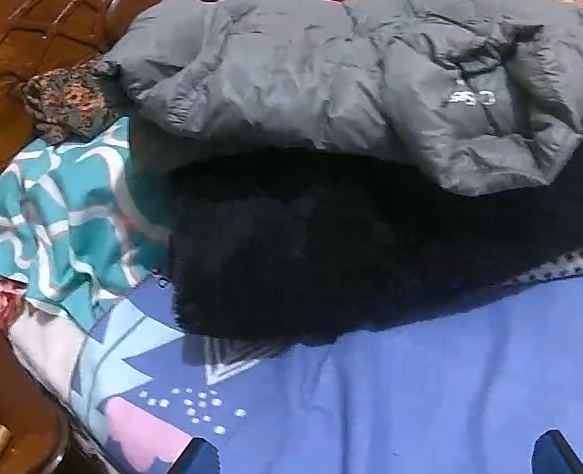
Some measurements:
Input: Pixel (x=496, y=275) from pixel (x=500, y=386), distance? Give it in centimeters. Round it.
Output: I'd say 9 centimeters.
Input: How far is pixel (x=508, y=76) located from pixel (x=2, y=222)? Give it in centimeters. Round it.
Output: Somewhere around 61 centimeters.
Input: How far away does pixel (x=323, y=127) sit from the point where this was shot? Give it in centimeters. Round it.
Output: Estimated at 28 centimeters.
Input: How far off is pixel (x=508, y=76) from whoever took this picture? Give it in centimeters. Round it.
Output: I'd estimate 30 centimeters.
Input: Estimate the real-world distance between pixel (x=209, y=121) and pixel (x=323, y=127). Give it in centimeters. Round it.
Output: Straight line: 7 centimeters.
